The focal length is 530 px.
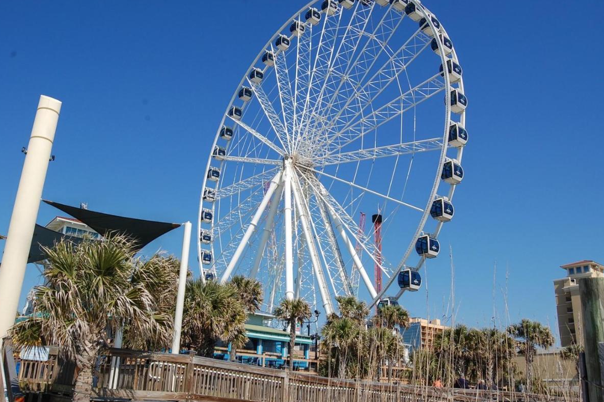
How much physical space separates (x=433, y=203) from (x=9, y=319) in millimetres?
19579

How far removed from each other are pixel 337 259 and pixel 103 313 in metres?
21.9

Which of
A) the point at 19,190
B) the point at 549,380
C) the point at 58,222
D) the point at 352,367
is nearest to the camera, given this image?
the point at 549,380

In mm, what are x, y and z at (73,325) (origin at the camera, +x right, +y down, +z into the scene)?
(-3943, 2146, 9167)

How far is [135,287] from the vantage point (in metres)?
9.90

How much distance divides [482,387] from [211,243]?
28630 mm

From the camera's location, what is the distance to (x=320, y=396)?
11645 mm

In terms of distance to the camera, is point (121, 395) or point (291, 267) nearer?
point (121, 395)

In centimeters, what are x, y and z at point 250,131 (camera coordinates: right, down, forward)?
(-365, -493, 3763)

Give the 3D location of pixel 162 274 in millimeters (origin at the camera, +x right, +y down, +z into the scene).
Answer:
(-2774, 1472, 10585)

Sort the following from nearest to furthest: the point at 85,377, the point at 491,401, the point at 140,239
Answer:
the point at 491,401 < the point at 85,377 < the point at 140,239

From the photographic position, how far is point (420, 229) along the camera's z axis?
2634 cm

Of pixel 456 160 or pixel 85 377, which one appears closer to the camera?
pixel 85 377

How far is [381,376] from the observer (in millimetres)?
5812

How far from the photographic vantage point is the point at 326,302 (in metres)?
30.4

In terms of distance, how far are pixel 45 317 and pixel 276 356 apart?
43.6 metres

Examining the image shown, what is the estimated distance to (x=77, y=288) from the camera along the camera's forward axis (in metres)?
9.34

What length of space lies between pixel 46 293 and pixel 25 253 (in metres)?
3.15

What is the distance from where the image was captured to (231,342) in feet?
76.8

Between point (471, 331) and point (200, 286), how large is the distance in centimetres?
1797

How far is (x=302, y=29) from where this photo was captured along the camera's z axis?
37013 mm

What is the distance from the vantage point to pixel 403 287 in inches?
1071
